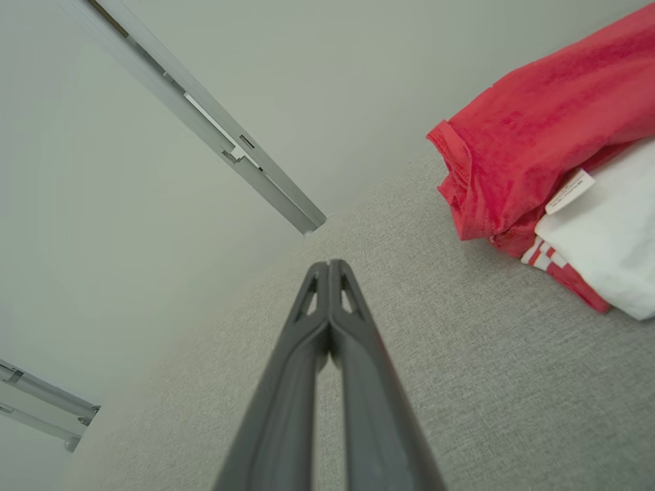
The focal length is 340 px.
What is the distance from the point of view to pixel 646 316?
0.151m

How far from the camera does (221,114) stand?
659 mm

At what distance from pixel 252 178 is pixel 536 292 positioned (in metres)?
0.639

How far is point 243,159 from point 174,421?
1.696 feet

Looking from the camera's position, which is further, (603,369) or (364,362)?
(603,369)

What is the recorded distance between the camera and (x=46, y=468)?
36.39 inches

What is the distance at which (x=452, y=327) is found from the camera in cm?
21.7

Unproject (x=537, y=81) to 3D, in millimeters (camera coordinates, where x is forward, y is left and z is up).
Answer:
(228, -143, 112)

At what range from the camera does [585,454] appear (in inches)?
5.47

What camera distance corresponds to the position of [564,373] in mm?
162

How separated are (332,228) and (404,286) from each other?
189 mm

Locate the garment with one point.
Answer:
(591,171)

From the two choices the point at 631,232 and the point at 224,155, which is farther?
the point at 224,155

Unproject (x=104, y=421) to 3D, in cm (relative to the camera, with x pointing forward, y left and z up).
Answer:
(54.1, 37.1, -29.5)

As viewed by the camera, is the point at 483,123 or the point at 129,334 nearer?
the point at 483,123

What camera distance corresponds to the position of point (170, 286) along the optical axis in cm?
87.7

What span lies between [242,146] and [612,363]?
2.220 feet

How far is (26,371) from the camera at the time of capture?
1007 mm
